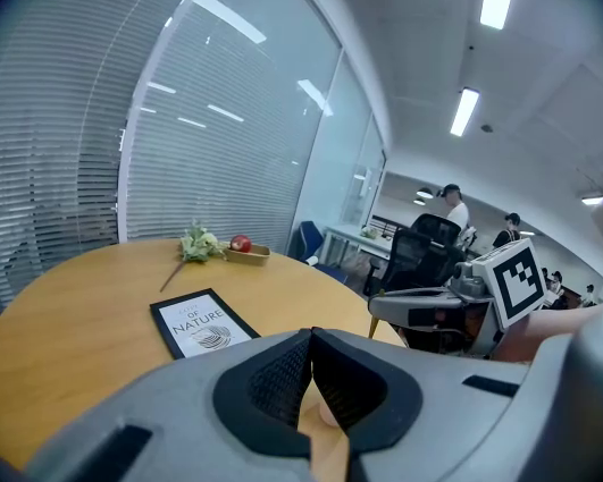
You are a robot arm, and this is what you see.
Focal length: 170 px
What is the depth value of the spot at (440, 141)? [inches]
112
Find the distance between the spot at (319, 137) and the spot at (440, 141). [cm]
360
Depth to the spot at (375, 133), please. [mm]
2275
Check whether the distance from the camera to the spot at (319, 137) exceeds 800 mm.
yes
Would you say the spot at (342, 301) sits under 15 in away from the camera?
no
